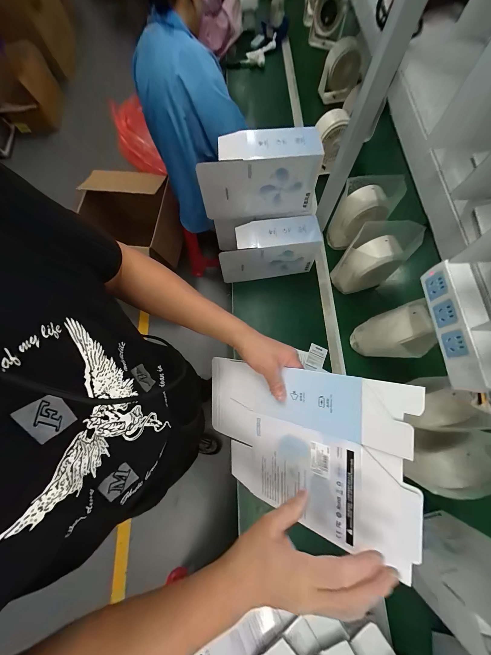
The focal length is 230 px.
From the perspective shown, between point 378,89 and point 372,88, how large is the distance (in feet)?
0.04

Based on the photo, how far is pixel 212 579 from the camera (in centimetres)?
26.3

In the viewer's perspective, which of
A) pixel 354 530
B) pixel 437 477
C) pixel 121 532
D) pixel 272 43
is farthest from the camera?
pixel 272 43

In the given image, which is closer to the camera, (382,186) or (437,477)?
(437,477)

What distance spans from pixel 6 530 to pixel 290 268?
2.405 feet

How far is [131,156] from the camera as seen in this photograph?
1325mm

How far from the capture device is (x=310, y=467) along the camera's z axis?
13.83 inches

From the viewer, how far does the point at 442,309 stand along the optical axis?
310 mm

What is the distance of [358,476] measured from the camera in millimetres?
310

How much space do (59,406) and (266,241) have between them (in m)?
0.59

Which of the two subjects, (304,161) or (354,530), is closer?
(354,530)

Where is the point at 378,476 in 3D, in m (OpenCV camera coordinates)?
(0.173, 0.194, 0.295)

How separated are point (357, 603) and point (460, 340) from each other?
31.7cm

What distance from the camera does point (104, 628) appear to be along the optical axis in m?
0.24

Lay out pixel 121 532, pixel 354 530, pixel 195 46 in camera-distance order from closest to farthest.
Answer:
pixel 354 530 → pixel 195 46 → pixel 121 532

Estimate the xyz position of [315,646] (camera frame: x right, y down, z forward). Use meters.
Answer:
(0.137, 0.624, 0.442)

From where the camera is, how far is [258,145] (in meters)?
0.52

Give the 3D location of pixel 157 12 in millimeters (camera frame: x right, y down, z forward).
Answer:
(-269, -966, 694)

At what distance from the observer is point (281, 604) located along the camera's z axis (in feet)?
0.82

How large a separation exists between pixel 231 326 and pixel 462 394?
539 millimetres

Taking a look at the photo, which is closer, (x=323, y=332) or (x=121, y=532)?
(x=323, y=332)

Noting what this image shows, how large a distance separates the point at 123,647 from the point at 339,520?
11.08 inches

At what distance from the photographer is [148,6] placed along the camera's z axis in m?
0.70
